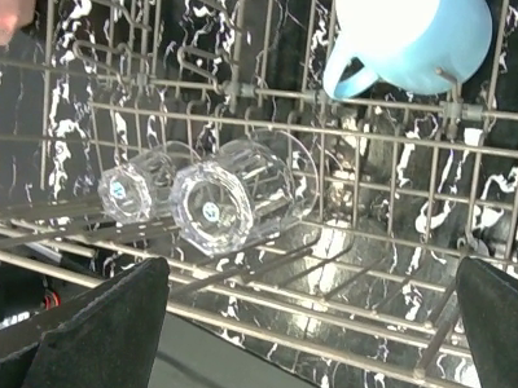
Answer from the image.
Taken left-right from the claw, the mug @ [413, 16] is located 5 cm to the right.
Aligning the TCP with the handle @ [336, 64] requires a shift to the right.
